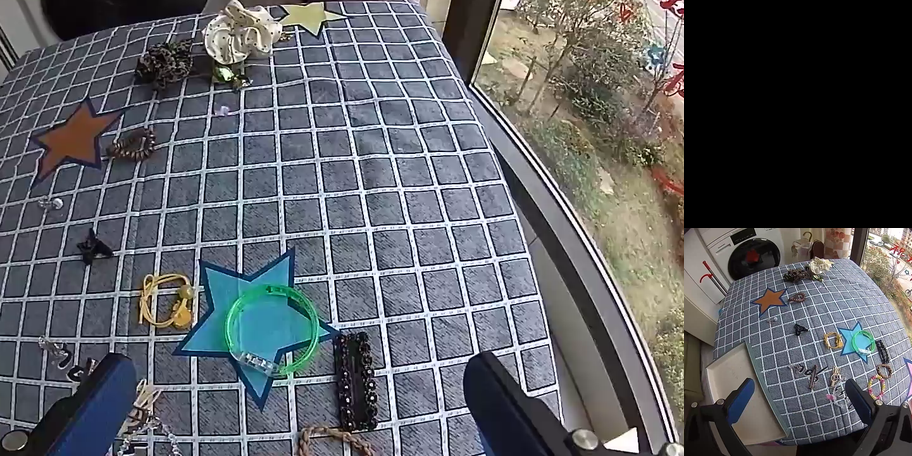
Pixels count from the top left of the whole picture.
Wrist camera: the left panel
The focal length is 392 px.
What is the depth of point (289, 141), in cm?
41.7
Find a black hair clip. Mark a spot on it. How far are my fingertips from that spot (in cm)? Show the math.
Where the fingertips would meet: pixel (301, 354), depth ≈ 12.9 cm
Black hair clip: pixel (355, 379), depth ≈ 29.7 cm
Forward = object depth − fingertip depth = 29.7 − 12.9 = 16.8 cm
Right of the fingertips ≈ 4.5 cm
Down from the fingertips ≈ 7.0 cm
Distance = √(forward² + right² + down²) = √(16.8² + 4.5² + 7.0²) = 18.7 cm
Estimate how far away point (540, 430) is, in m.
0.067
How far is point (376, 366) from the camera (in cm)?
30.6
